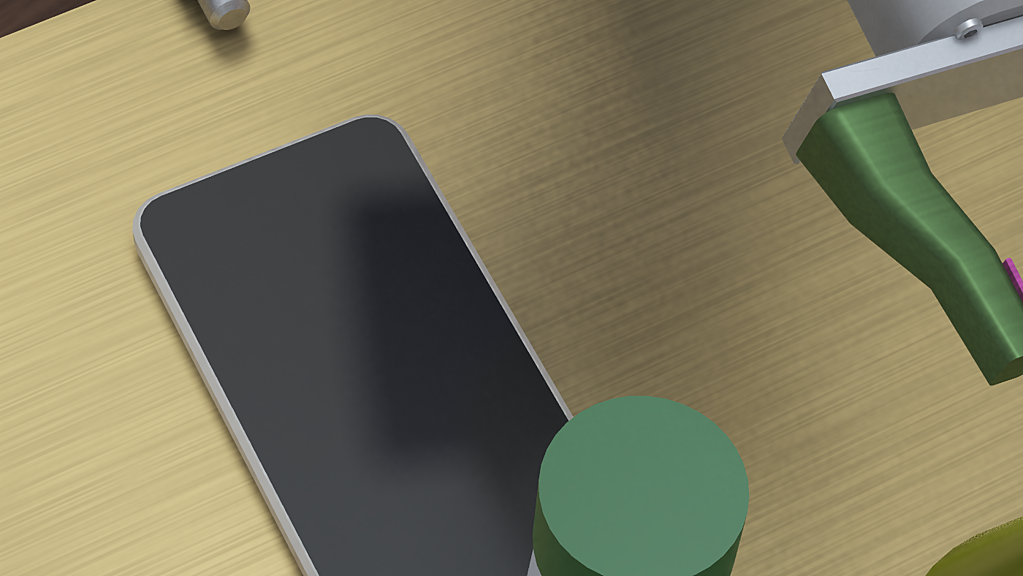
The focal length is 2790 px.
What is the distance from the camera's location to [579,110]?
27.93 inches

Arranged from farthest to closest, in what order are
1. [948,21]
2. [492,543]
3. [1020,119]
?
[1020,119], [492,543], [948,21]

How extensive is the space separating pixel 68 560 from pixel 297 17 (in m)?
0.162

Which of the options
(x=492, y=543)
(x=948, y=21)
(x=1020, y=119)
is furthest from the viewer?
(x=1020, y=119)

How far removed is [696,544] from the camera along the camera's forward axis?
0.391 meters

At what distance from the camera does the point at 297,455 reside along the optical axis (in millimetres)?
646

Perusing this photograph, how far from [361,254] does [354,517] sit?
7.1 cm

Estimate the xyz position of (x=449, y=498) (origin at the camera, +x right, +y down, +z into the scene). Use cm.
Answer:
(-1.4, 4.8, 64.2)

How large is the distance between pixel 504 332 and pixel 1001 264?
0.219m

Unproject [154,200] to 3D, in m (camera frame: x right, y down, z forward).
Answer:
(-0.087, -0.021, 0.680)

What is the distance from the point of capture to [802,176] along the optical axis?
70.2cm

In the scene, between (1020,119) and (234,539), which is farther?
(1020,119)

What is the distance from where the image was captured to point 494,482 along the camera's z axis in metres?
0.645

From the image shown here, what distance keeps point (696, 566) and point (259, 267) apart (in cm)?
29.8

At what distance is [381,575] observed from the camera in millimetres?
631

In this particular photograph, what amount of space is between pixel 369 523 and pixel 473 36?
0.479ft

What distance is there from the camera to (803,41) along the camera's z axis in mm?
724

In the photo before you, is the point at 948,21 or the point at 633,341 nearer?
the point at 948,21

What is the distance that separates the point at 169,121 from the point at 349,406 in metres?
0.098

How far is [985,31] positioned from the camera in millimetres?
475

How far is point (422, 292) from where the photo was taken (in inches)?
26.38

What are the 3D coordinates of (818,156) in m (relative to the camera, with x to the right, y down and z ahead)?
(0.052, -0.022, 0.472)

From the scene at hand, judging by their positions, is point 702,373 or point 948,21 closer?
point 948,21
